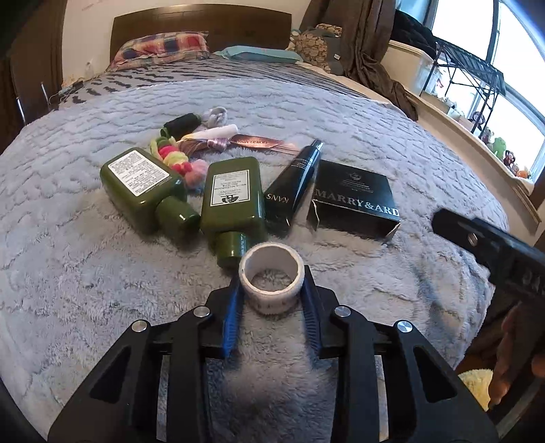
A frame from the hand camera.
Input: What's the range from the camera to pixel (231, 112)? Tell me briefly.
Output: Roughly 12 in from the viewpoint.
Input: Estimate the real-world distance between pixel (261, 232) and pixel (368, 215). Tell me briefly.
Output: The distance is about 3 in.
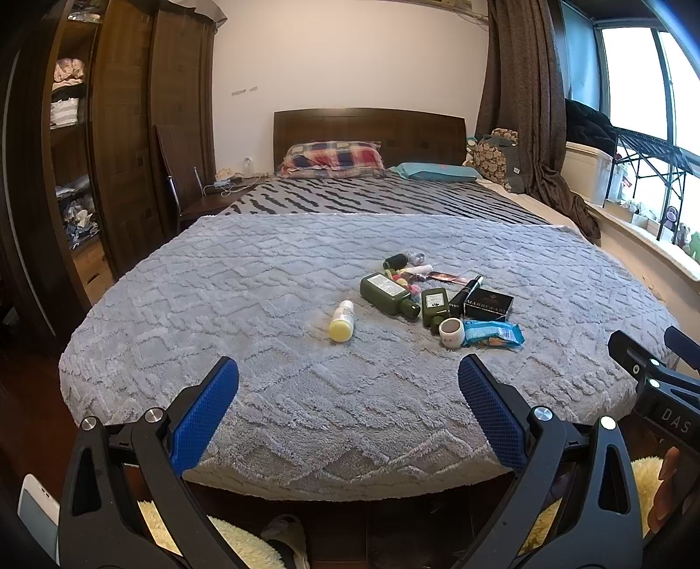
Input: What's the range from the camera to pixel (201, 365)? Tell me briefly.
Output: Roughly 12 in from the viewpoint.
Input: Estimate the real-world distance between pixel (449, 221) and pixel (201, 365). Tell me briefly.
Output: The distance is about 30 in.
